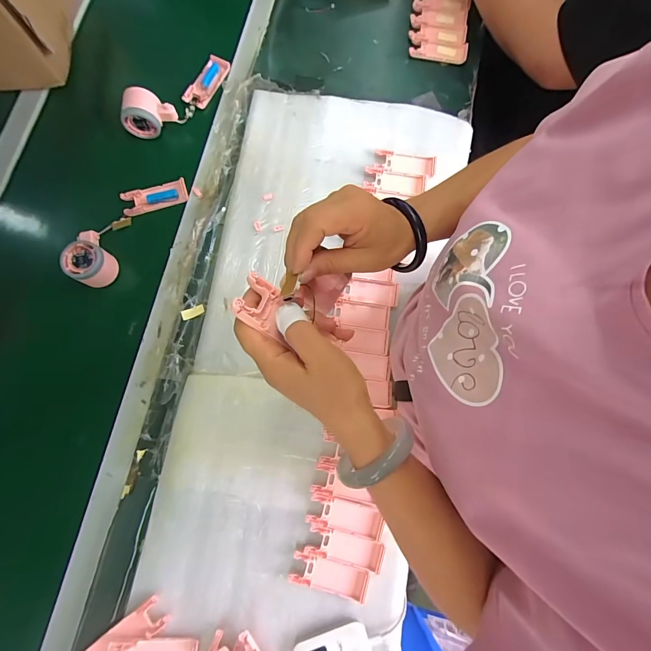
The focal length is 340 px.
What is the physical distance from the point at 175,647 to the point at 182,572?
0.08 m

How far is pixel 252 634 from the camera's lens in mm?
438

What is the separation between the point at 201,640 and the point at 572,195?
24.41 inches

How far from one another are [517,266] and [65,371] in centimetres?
73.4

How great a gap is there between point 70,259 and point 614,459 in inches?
24.68

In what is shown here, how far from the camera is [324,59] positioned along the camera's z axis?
64.0cm

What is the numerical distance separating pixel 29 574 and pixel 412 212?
0.74 metres

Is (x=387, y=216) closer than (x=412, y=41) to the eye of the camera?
Yes

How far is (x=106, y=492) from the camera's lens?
479 mm

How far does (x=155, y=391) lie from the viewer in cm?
50.7

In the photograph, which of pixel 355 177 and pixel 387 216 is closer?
pixel 387 216

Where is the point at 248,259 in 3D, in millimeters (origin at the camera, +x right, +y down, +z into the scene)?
(-122, -104, 547)

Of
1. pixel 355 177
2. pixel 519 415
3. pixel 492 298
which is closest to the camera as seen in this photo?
pixel 519 415

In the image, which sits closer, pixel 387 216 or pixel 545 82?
pixel 387 216

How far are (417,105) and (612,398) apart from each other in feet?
2.03

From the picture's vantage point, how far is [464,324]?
26.0 cm

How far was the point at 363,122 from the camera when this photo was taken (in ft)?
1.97

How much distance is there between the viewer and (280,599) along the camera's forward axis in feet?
1.49

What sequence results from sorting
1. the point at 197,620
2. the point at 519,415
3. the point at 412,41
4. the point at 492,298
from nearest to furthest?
the point at 519,415
the point at 492,298
the point at 197,620
the point at 412,41

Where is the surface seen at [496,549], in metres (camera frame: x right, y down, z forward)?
(0.104, 0.136, 0.210)

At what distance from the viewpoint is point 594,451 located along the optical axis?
0.531 ft

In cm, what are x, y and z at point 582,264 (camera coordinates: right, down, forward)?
(14.9, -3.5, 20.0)

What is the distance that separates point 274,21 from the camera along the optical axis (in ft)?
2.09
